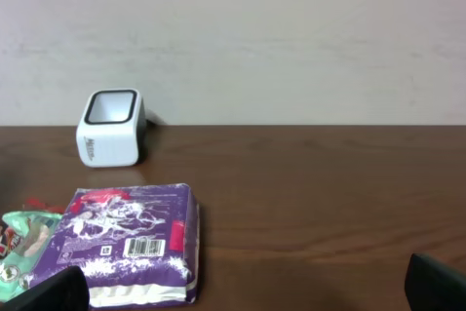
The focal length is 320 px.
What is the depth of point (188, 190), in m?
0.333
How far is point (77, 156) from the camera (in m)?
0.513
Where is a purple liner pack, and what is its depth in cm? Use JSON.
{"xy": [126, 235], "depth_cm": 26.4}
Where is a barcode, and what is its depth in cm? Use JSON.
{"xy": [140, 248], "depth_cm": 25.4}
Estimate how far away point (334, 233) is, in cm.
34.7
